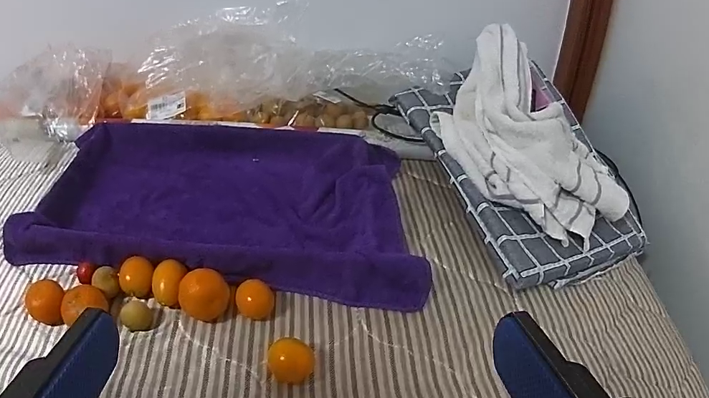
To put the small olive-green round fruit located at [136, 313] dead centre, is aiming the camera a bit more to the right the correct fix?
no
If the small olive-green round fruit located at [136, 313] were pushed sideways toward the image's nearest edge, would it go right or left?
left
